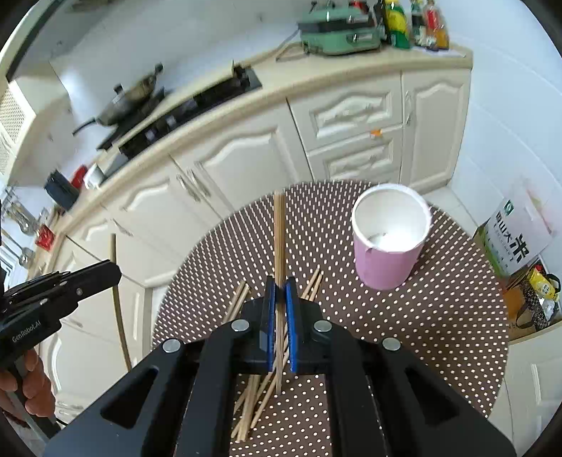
What is the distance between the round table mat at (423,317) and the cup at (387,267), measured point to point? Answer in cm. Leave out the unit.
10
What is the distance between point (151,208) and point (196,183), measured point to point? Answer in cm. Leave out the unit.
23
What is the distance between point (396,145) and point (323,188), measured point to point? Answer in cm. Leave out the unit.
59
What is the distance between point (347,327) and point (355,191), measured point to point? Answer in cm. Leave out the unit.
22
Which is closest to the camera between point (261,371) and point (151,208)?
point (261,371)
How much greater is the camera distance to point (323,188) than to the round table mat at (423,317)? Answer in cm. Leave out the unit.
16
Am I right that point (196,183) is closer to the camera than the cup at (387,267), or not? (Y/N)
N
